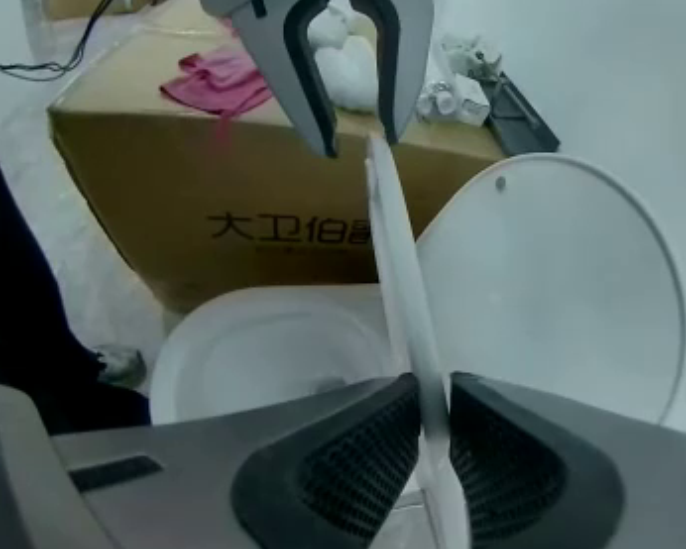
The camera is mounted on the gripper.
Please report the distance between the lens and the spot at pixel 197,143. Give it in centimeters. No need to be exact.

39 centimeters

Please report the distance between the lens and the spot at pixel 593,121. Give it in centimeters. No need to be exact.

33 centimeters

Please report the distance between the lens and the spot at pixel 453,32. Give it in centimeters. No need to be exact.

75 centimeters

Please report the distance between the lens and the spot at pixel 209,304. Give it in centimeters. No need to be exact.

50 centimeters

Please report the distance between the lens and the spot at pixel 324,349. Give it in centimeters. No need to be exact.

62 centimeters

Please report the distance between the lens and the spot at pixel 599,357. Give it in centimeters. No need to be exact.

18 centimeters

